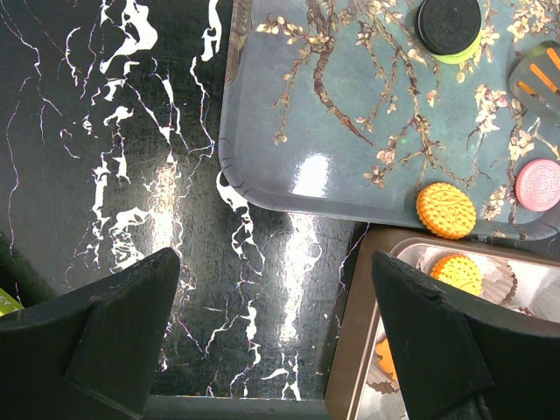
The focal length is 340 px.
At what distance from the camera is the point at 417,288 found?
0.102 m

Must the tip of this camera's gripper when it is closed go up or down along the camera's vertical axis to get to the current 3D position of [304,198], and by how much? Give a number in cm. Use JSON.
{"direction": "up", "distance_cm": 3.1}

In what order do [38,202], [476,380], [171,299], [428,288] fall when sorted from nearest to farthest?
[476,380]
[428,288]
[171,299]
[38,202]

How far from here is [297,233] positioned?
0.280m

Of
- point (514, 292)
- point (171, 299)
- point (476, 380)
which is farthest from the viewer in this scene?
point (514, 292)

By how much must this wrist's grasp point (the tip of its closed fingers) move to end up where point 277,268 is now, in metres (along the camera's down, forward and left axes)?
(0.026, 0.133, 0.001)

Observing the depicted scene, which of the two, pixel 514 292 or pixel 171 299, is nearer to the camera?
pixel 171 299

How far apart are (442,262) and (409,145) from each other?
10.1 centimetres

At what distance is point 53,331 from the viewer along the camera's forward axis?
0.064 m

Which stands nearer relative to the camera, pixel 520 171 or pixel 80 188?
pixel 80 188

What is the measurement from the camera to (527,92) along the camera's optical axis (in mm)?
279

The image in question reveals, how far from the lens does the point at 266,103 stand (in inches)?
10.13

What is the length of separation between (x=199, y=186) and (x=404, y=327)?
0.194 metres

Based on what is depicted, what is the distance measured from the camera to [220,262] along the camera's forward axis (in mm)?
275

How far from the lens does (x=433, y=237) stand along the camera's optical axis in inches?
9.98

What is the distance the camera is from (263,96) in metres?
0.256

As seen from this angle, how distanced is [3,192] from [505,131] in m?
0.397

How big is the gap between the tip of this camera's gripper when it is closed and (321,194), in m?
0.132

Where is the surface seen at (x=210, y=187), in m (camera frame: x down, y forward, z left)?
(-0.020, 0.266, 0.055)

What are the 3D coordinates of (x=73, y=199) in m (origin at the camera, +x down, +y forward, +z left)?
(-0.011, 0.255, 0.156)

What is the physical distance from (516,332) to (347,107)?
22.7 cm

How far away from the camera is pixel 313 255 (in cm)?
28.4

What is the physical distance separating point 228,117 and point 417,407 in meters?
0.208

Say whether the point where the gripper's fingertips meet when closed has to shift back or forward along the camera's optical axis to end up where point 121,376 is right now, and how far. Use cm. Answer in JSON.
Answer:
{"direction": "back", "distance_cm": 5.6}

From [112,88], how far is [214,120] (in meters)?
0.077

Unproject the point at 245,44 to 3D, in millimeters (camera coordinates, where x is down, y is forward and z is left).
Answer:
(-124, 248, 26)
